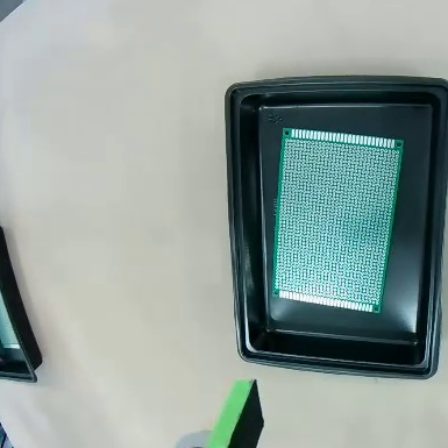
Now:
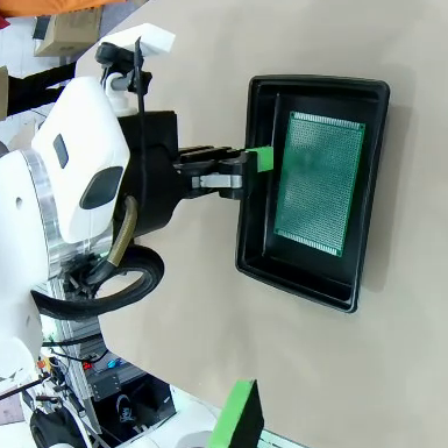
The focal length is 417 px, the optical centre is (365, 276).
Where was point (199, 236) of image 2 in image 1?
[137, 315]
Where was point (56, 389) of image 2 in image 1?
out of view
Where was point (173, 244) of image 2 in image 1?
[97, 330]
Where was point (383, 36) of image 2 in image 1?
[416, 24]
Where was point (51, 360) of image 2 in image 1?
out of view
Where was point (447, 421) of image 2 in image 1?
out of view
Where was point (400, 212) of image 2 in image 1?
out of view
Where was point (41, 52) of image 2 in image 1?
out of view
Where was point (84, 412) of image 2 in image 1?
out of view
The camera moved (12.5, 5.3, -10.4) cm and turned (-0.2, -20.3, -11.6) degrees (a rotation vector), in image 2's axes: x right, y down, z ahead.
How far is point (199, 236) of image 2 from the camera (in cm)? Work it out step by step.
In image 1: (137, 315)
Lens distortion: too large to triangulate
Depth by eye ≈ 48.1 cm
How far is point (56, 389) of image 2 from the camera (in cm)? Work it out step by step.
In image 1: out of view, so can't triangulate
Depth by eye ≈ 155.6 cm
